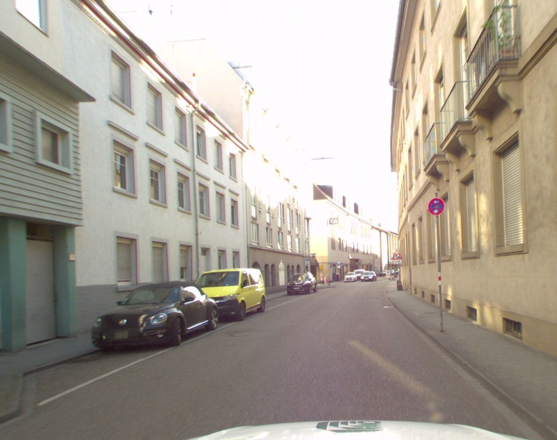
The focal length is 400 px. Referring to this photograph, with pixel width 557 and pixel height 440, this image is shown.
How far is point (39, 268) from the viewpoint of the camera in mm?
11020

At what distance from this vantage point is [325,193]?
220 ft

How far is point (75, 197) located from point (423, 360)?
32.6 feet

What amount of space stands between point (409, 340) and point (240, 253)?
1809 cm

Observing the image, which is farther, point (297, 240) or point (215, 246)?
point (297, 240)

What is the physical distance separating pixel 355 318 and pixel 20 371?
880 centimetres

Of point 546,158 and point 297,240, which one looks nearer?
point 546,158

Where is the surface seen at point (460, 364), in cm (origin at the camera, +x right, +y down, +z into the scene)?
(295, 231, 584)

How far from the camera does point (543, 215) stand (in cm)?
597

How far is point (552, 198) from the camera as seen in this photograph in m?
5.70

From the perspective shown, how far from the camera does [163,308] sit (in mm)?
9468

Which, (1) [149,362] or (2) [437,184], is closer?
(1) [149,362]

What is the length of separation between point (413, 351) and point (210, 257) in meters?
15.3

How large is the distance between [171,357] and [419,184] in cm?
1451

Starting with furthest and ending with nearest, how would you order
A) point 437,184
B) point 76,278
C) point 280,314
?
point 280,314 → point 437,184 → point 76,278

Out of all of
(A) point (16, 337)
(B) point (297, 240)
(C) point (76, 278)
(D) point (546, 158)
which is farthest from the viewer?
(B) point (297, 240)

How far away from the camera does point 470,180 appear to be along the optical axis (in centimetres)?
1061

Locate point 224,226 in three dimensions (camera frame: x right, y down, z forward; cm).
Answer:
(-289, 43, 2324)

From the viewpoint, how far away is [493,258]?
27.1ft

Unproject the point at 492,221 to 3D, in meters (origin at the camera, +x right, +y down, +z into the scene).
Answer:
(4.79, 0.01, 8.28)

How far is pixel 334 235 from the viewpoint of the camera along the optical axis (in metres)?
63.5

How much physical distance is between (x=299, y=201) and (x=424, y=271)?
87.6 ft

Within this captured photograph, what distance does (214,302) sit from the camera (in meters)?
11.9
